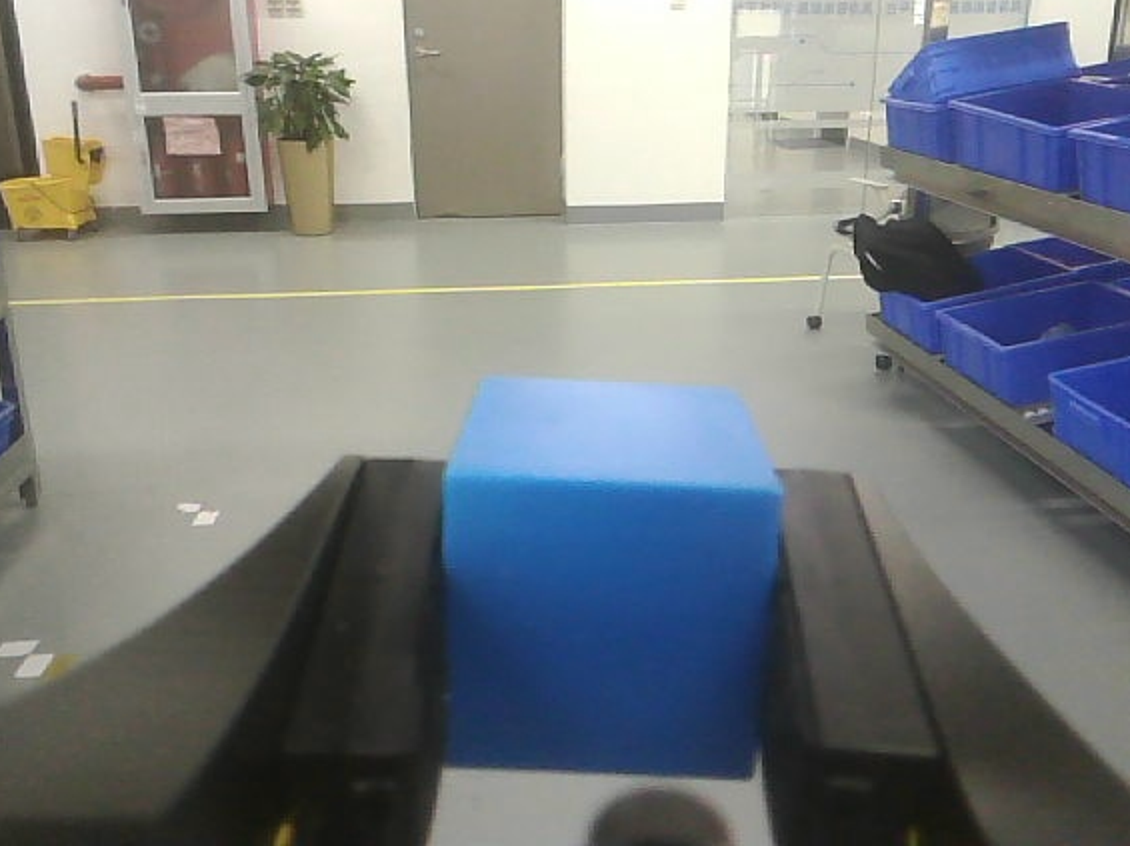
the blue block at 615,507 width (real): 0.031 metres
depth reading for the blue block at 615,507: 0.092 metres
